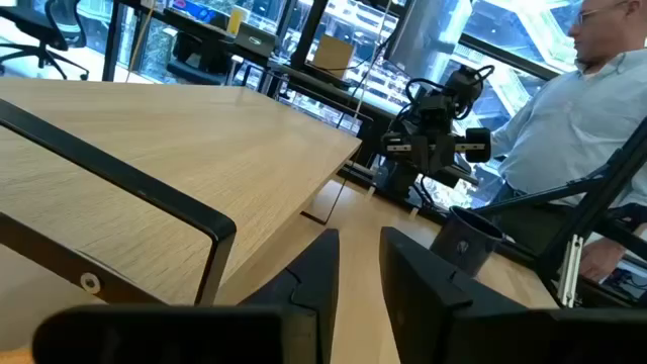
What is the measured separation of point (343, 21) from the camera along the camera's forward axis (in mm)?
2462

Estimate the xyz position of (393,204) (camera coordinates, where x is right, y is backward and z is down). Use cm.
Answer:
(15.4, -75.3, 4.5)

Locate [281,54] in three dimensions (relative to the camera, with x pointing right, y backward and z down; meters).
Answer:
(-0.276, -2.003, -0.805)

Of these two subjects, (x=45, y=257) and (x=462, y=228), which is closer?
(x=45, y=257)

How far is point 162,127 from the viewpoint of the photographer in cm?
22.4

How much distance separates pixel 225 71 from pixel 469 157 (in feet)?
9.695

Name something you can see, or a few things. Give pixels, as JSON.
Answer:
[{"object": "person", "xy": [586, 101]}]

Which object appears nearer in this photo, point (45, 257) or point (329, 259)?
point (329, 259)

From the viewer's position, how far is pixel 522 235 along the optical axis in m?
0.774

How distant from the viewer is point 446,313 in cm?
5.7

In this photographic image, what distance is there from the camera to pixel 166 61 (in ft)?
9.866

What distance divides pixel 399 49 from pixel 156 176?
3.104 feet

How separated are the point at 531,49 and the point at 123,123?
3069 mm

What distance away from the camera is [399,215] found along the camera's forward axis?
2.298 feet

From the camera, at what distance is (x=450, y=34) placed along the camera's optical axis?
3.887ft

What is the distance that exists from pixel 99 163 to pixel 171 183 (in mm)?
72

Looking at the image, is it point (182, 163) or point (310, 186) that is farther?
point (310, 186)

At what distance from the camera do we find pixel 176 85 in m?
0.340
